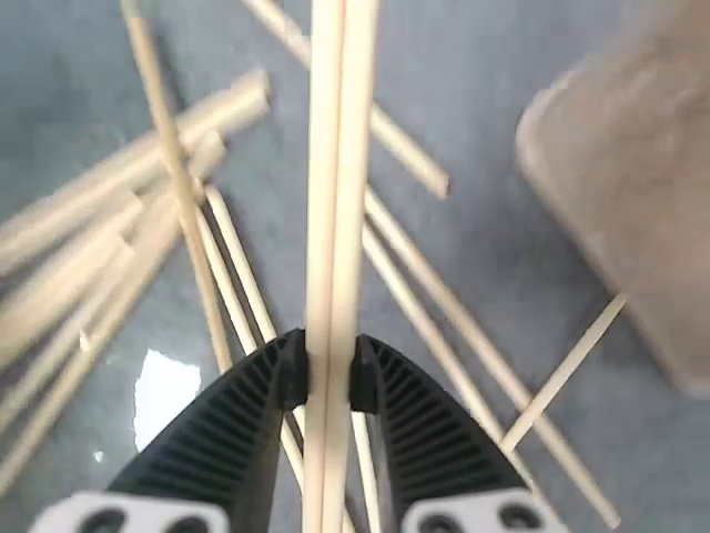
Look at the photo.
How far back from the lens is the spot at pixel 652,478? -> 9 in
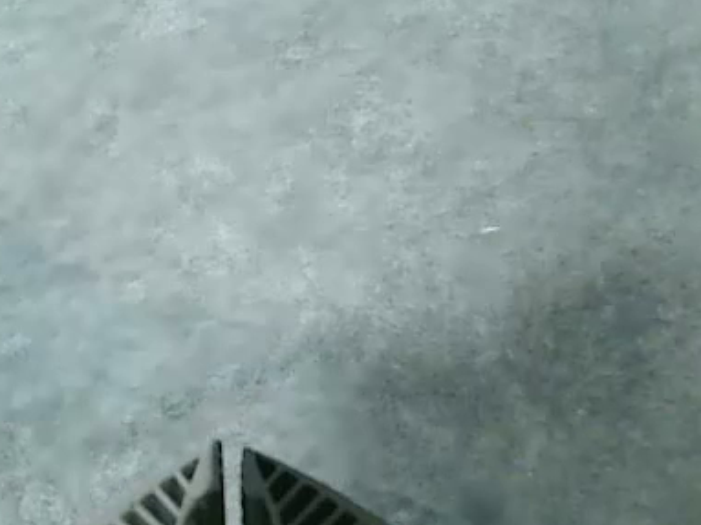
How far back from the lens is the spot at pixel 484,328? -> 7 in
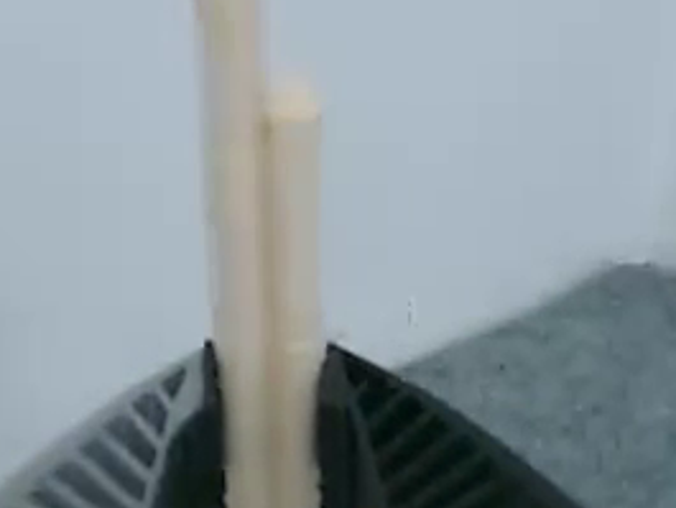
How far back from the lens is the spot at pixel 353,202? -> 20 in
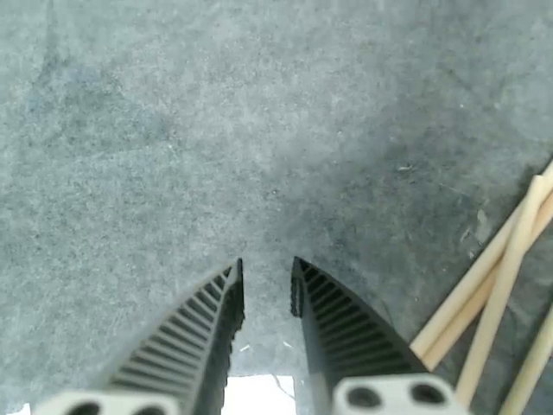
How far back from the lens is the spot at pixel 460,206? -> 6 in
